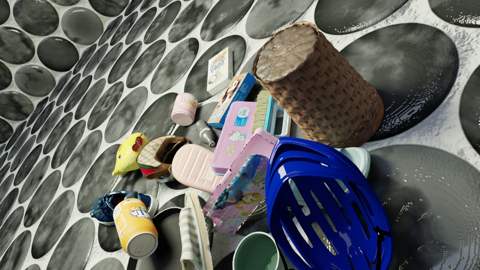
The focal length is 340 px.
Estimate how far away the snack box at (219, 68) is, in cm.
103.5
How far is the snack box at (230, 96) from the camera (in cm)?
88.3
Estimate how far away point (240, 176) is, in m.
0.563
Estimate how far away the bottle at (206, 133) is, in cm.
89.7
